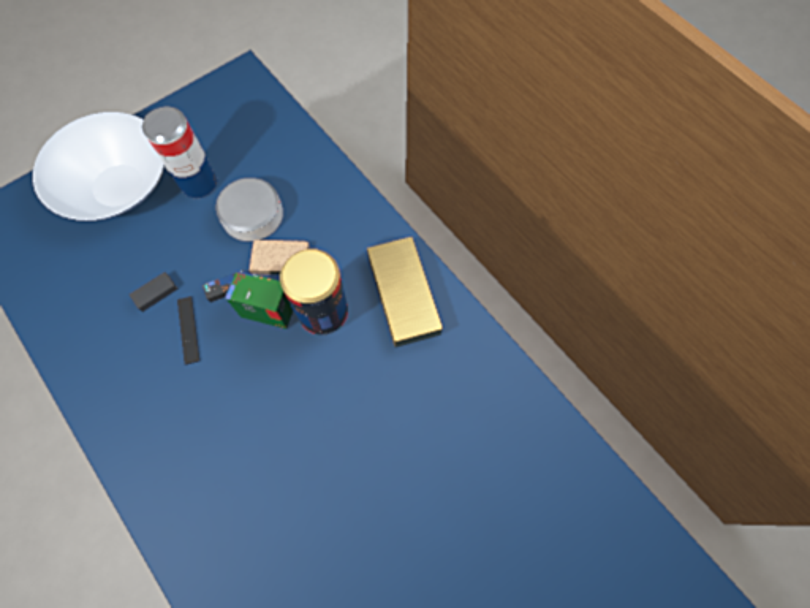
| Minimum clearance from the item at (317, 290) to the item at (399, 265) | 4.4 cm |
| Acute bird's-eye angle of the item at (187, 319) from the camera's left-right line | 76° |
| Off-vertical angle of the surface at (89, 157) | 50° |
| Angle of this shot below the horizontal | 69° |
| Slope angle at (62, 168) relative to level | 44° |
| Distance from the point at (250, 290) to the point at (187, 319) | 11.8 cm |
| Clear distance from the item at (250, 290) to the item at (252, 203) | 7.4 cm |
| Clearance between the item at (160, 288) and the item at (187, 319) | 1.3 cm |
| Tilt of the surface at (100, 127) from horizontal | 51° |
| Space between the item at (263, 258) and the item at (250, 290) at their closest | 2.6 cm |
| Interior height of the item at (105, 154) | 5.1 cm |
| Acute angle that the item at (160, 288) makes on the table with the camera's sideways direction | 38° |
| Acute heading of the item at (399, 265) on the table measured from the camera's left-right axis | 74° |
